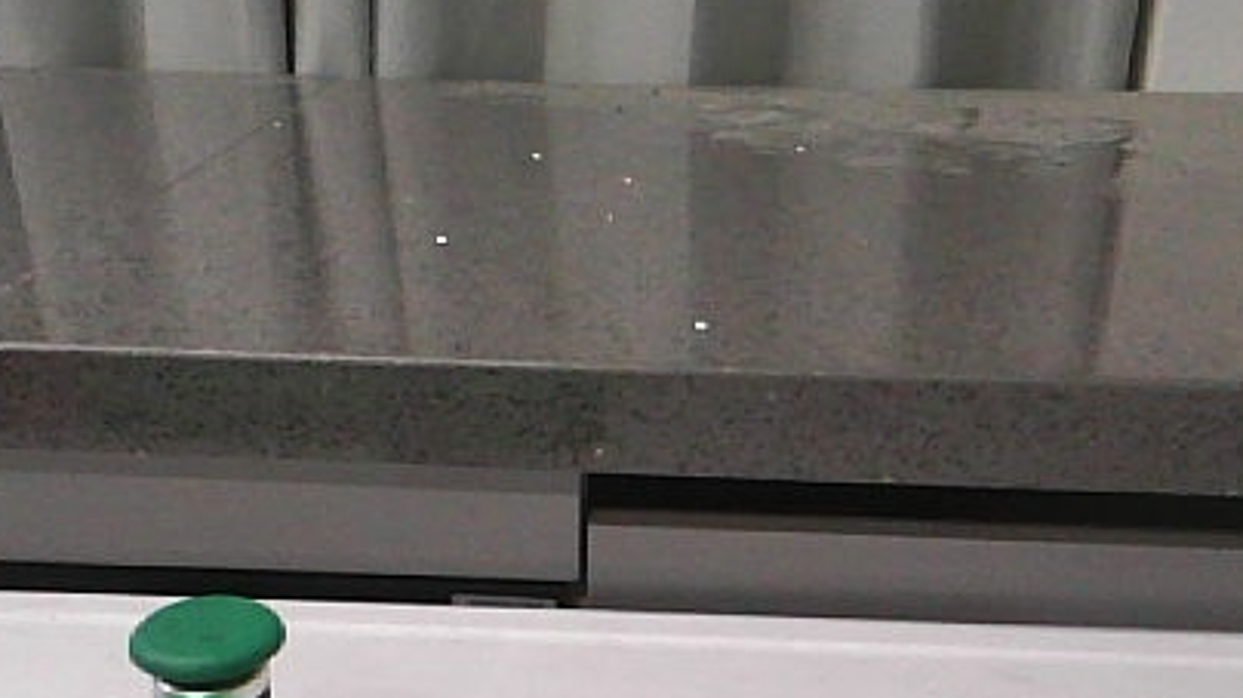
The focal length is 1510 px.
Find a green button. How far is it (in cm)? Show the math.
Location: (204, 641)
Opposite edges: (130, 650), (286, 632)
Size in the image = sqrt((286 - 130)**2 + (650 - 632)**2) = 157 px
Actual size ~ 3.8 cm
Depth = focal length * actual size / size in the image = 1510 * 3.8 / 157 = 36.5 cm
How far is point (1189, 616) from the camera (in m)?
0.550
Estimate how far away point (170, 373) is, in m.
0.519
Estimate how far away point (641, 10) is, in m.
0.940
